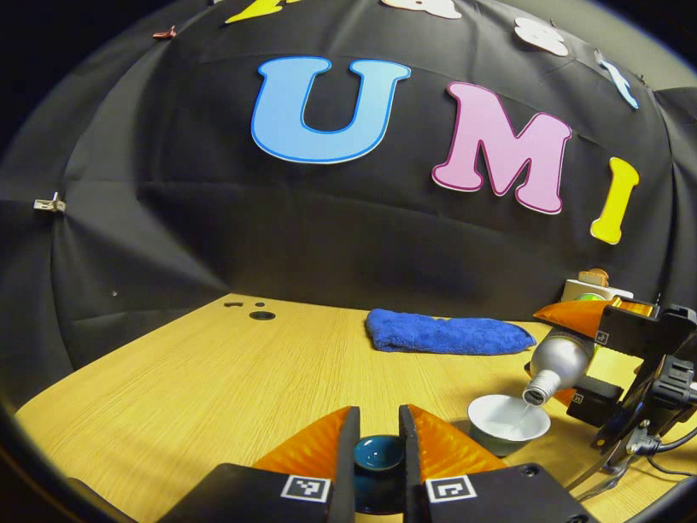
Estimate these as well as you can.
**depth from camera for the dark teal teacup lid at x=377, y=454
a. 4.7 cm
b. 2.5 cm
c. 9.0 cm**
c.

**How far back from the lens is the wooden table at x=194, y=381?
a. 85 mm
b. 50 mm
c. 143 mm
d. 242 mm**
d.

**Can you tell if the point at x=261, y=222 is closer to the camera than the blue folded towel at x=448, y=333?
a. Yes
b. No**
b.

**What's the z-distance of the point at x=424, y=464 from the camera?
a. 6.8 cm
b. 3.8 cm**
a.

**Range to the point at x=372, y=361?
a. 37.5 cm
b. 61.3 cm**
a.

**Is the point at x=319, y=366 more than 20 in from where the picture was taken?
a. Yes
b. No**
b.

